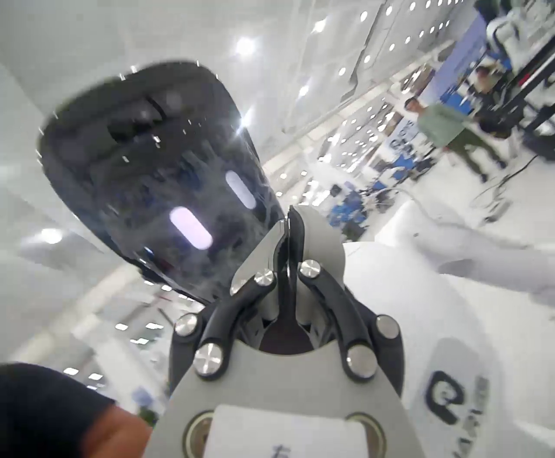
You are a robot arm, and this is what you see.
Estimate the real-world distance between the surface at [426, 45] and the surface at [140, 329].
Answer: About 9118 millimeters.
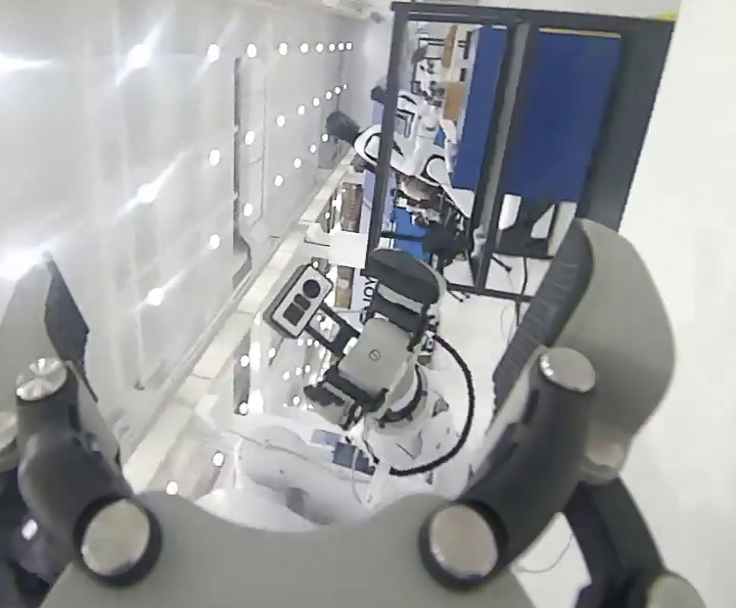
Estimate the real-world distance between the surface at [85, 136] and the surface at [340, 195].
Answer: About 3929 millimeters.
